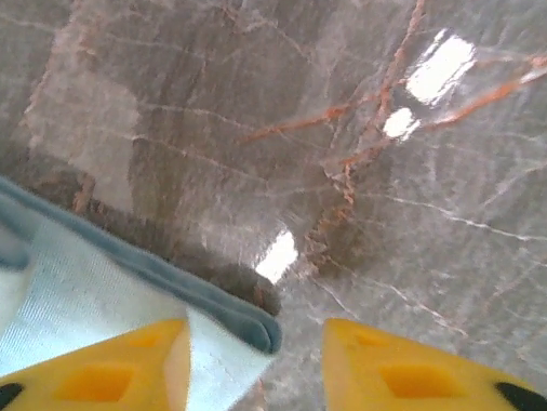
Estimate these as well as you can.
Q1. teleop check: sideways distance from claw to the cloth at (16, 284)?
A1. left by 5.0 centimetres

